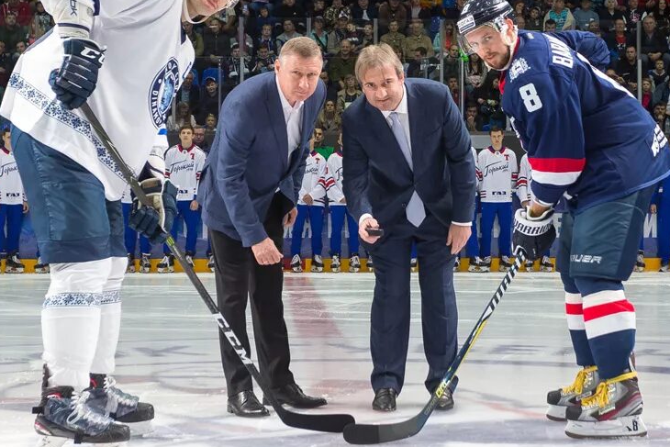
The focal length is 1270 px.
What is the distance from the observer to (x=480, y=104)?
15.1 meters

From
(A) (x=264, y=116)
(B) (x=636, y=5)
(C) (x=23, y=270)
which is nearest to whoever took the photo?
(A) (x=264, y=116)

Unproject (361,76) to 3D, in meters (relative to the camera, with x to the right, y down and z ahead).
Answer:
(0.10, -0.54, 4.63)

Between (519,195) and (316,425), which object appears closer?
(316,425)

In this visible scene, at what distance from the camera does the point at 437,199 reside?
4.73 m

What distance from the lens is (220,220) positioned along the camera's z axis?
468 centimetres

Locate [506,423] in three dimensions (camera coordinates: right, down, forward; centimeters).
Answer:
(57, 67, 429)

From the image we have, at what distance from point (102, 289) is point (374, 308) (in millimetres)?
1323

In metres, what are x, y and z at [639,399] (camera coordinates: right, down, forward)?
(0.97, 0.56, 4.08)

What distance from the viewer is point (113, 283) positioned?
157 inches

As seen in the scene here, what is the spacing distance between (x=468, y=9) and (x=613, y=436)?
4.83 ft

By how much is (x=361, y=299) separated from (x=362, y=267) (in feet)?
15.7

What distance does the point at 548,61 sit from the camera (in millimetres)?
4105

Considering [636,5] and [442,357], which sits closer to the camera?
[442,357]

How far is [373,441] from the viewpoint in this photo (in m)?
3.86

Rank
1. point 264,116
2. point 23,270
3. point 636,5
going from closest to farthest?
point 264,116 < point 23,270 < point 636,5

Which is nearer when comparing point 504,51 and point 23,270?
point 504,51

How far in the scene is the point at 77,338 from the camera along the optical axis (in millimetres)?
3733

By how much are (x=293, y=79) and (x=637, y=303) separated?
5.61 m

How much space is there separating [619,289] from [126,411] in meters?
1.66

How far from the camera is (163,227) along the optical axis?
412cm

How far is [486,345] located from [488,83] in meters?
9.00

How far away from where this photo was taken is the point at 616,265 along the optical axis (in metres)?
4.10
